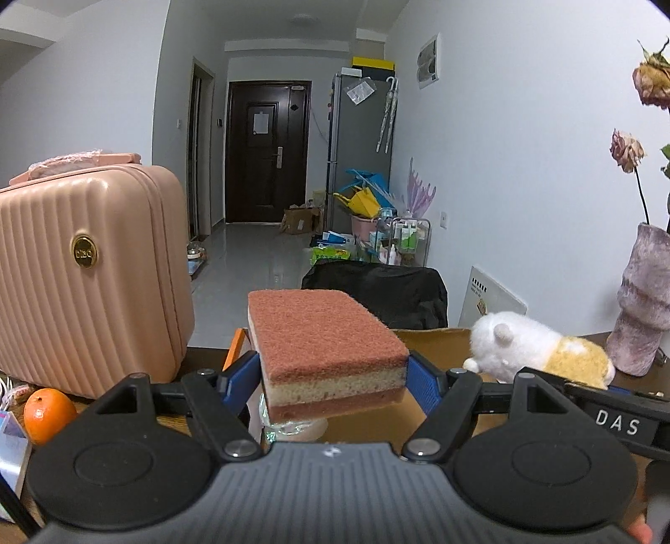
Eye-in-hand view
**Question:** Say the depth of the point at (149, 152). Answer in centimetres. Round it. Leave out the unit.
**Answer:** 197

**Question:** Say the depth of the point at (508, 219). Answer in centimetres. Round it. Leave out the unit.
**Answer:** 105

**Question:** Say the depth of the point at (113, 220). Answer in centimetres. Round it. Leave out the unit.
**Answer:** 18

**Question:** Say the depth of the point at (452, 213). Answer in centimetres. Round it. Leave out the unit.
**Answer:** 153

